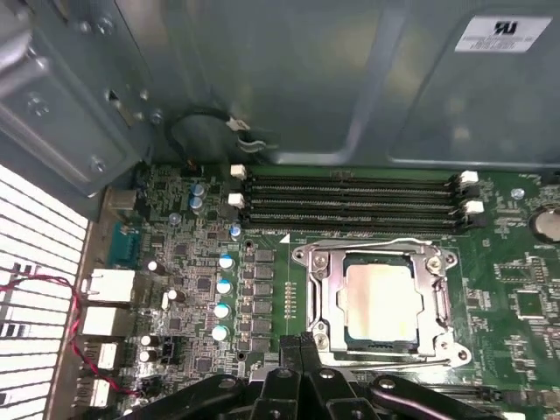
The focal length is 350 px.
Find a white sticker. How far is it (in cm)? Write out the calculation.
Pixel: (488, 34)
Edges: (463, 34), (541, 34)
Size in the image = 541 - 463 = 78 px
Real size: about 3.0 cm
Depth = focal length * real size / size in the image = 350 * 3.0 / 78 = 13.5 cm
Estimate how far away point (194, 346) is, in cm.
19.9
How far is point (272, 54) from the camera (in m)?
0.152
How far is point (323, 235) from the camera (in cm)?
22.2
